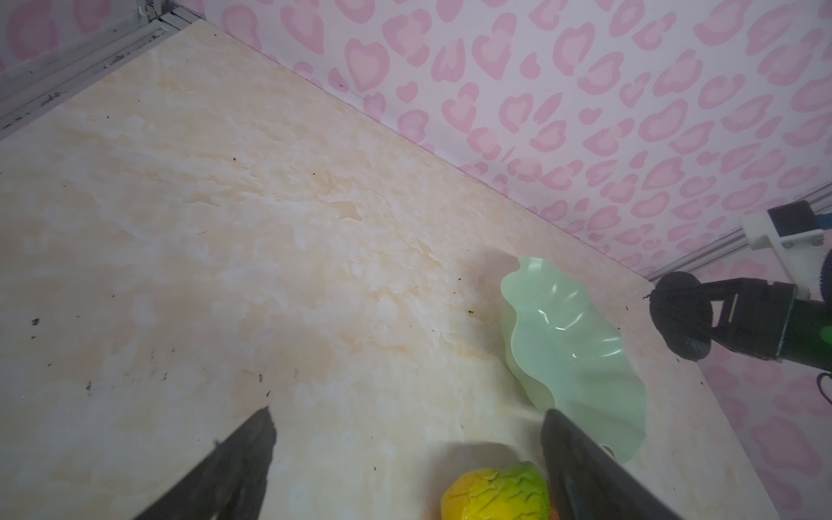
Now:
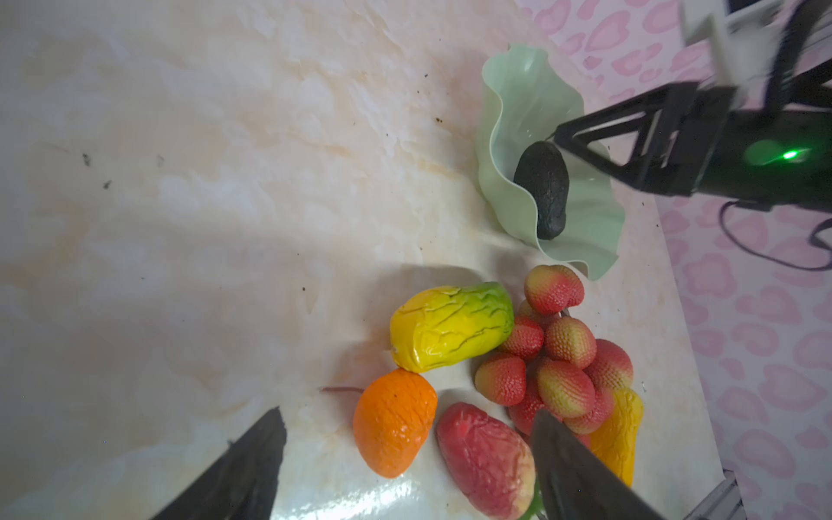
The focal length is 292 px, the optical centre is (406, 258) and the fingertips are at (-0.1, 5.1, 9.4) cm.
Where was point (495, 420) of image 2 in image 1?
out of view
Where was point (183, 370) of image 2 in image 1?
out of view
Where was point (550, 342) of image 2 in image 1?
out of view
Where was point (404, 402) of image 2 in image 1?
out of view
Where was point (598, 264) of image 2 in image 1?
[626, 444]
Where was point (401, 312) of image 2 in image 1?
[449, 495]
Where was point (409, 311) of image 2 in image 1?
[456, 495]
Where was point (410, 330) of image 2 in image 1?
[458, 515]
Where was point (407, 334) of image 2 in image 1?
[456, 518]
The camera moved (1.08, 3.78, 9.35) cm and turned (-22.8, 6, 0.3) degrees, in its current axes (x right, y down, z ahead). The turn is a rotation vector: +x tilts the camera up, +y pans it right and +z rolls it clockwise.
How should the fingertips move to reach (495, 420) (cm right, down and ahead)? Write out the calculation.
Same point in image 1: out of view, so can't triangulate
Depth: about 20.0 cm
Right of the camera: about 6.1 cm
Down from the camera: about 10.4 cm
From the fingertips = (right, down, depth) - fingertips = (6.1, 10.4, 20.0) - (-0.1, 5.1, 9.4) = (6.2, 5.3, 10.6) cm
If I closed now, would that point be between the fingertips? no
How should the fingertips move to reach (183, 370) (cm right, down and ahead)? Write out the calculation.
Same point in image 1: out of view, so can't triangulate
Depth: about 13.6 cm
Right of the camera: about -10.4 cm
Down from the camera: about 4.9 cm
From the fingertips = (right, down, depth) - fingertips = (-10.4, 4.9, 13.6) - (-0.1, 5.1, 9.4) = (-10.3, -0.2, 4.2) cm
If I closed now, would that point be between the fingertips? no
